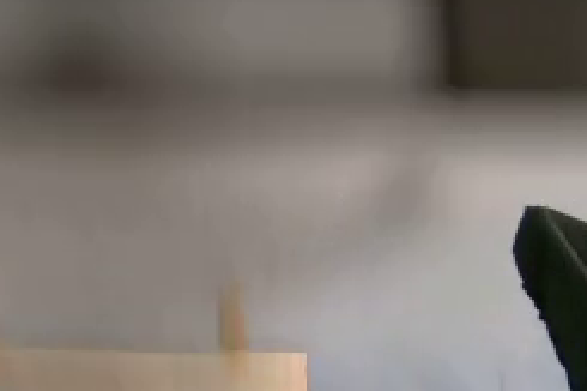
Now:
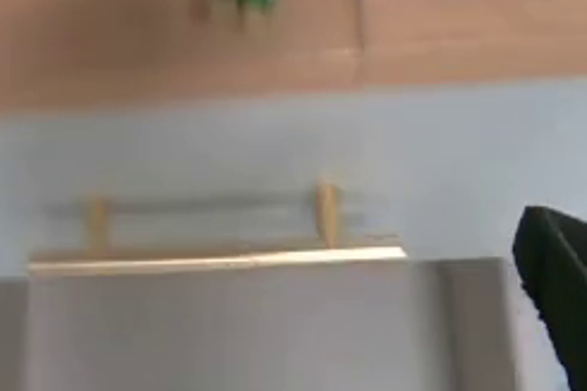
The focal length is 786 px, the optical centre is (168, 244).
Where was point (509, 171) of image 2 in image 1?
out of view
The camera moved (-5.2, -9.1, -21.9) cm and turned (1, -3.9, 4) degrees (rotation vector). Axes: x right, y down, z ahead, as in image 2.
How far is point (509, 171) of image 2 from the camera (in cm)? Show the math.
Match in image 1: out of view, so can't triangulate
Depth by eye ≈ 29.6 cm
